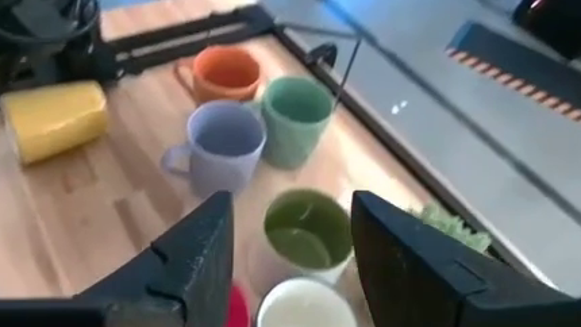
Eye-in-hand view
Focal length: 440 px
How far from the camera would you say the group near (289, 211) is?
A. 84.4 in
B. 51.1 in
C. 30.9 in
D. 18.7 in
D. 18.7 in
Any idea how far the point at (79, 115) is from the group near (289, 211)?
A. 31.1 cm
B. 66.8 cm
A. 31.1 cm
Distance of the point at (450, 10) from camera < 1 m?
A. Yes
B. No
B. No
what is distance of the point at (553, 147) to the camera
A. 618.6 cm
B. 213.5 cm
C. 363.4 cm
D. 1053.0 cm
B. 213.5 cm
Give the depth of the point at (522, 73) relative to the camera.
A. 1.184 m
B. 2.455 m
B. 2.455 m
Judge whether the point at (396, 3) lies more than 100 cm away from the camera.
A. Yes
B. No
A. Yes
